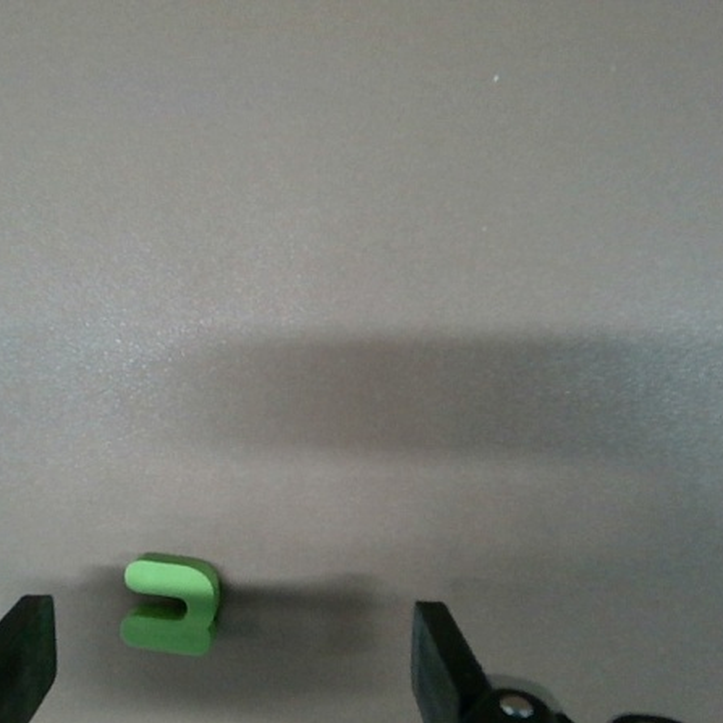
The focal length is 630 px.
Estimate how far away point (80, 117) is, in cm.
16.6
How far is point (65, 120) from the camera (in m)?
0.17
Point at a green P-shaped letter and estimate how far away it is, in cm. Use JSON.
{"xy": [180, 629], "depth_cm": 16.2}
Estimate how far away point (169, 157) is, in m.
0.16
